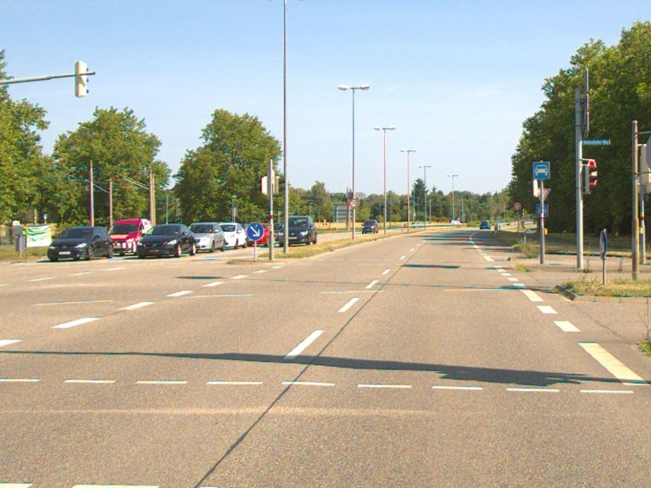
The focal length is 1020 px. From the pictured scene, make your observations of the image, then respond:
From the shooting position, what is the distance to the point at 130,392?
9.38 metres

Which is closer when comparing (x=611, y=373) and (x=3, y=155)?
(x=611, y=373)

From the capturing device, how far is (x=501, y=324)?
50.3ft

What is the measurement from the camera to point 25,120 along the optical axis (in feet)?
235

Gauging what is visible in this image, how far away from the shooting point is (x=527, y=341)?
13.3m

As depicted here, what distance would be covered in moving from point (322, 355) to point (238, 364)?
1.01m

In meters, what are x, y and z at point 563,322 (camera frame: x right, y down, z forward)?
(3.71, 1.17, 15.69)

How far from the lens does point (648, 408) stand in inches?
330

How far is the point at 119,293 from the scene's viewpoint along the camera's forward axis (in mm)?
21745

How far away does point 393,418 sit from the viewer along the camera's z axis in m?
8.03

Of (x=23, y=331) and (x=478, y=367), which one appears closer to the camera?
(x=478, y=367)

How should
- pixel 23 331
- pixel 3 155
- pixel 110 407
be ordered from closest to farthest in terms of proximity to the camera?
pixel 110 407 < pixel 23 331 < pixel 3 155

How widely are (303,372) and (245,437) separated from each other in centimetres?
310

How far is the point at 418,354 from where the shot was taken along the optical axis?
38.9ft

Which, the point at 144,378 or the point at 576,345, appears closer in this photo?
the point at 144,378

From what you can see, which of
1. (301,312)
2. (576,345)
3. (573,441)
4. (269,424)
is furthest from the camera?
(301,312)

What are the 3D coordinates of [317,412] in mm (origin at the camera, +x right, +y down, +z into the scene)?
(-61, 1280, 8263)

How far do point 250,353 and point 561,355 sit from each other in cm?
360

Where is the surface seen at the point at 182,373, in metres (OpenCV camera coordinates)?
(-1.41, 1.22, 10.42)

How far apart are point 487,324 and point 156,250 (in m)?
31.0

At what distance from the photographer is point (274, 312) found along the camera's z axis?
17382 millimetres

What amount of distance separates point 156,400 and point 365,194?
62.8 m

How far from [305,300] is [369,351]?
790 cm
